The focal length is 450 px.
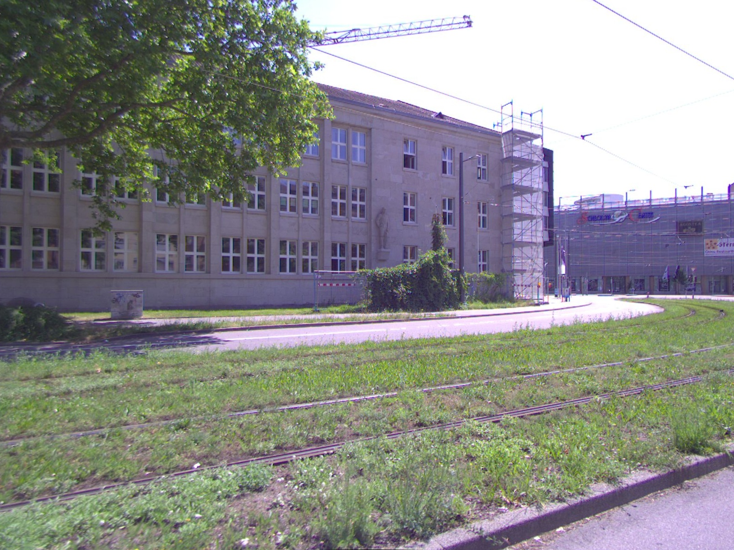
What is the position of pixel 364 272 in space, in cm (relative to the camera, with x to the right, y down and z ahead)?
(-16, -15, 2457)

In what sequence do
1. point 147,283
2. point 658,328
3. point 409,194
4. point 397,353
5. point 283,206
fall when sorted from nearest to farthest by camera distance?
point 397,353 < point 658,328 < point 147,283 < point 283,206 < point 409,194

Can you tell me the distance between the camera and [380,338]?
33.3 feet

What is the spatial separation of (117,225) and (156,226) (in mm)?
1796

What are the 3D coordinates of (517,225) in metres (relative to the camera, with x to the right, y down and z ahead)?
(11.17, -3.54, 33.47)

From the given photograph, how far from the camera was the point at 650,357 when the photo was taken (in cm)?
804

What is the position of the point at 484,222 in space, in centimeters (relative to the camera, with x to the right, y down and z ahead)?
(888, -384, 3406)

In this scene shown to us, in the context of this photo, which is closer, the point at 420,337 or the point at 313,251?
the point at 420,337

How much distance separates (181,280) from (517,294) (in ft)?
70.0

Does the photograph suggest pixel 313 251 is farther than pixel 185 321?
Yes

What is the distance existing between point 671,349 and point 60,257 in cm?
2399

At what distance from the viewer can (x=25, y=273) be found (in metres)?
20.7

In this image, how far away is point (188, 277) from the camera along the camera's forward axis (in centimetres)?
2391

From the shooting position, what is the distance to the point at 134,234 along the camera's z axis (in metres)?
23.2

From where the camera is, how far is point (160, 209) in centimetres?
2365

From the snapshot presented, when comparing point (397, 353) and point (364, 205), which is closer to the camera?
point (397, 353)

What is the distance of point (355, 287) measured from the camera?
1126 inches

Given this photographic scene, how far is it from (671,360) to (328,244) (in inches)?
869

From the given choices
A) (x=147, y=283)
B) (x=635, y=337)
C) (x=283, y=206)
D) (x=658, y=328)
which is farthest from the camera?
(x=283, y=206)

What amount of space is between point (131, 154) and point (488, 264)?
2446 cm

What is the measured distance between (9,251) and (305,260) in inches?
610

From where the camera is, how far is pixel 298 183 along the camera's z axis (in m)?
27.2

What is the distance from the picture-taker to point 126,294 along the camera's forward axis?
18167mm
